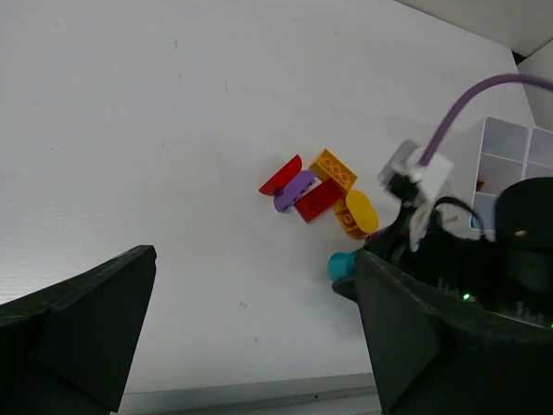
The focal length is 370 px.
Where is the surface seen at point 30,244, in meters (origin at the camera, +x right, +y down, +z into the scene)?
(-0.239, 0.036, 0.346)

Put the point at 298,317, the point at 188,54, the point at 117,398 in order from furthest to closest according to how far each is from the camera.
the point at 188,54 > the point at 298,317 > the point at 117,398

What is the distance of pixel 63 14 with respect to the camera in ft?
1.444

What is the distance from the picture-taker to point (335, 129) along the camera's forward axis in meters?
0.566

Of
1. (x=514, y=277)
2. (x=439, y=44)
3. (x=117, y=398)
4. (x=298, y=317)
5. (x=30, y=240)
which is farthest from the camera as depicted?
(x=439, y=44)

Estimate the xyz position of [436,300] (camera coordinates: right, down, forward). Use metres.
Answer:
(0.040, 0.023, 0.092)

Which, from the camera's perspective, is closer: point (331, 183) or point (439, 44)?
point (331, 183)

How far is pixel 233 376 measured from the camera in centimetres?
38.6

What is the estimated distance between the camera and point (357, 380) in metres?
0.446

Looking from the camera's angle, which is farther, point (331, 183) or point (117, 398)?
point (331, 183)

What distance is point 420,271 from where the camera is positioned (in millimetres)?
309

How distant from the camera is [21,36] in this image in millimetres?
409

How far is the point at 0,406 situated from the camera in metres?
0.064

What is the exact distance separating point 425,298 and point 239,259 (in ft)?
1.149

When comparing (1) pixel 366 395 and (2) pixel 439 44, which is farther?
(2) pixel 439 44

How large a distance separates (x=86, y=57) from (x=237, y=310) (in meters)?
0.349

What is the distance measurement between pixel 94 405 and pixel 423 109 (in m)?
0.699

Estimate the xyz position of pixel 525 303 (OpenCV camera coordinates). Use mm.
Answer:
(180, 69, 265)

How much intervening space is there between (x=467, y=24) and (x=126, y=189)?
2.712 feet

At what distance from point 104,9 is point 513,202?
504 mm

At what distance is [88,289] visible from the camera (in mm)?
94

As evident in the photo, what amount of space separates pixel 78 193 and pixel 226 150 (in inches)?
7.10

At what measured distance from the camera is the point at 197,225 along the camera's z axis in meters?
0.423
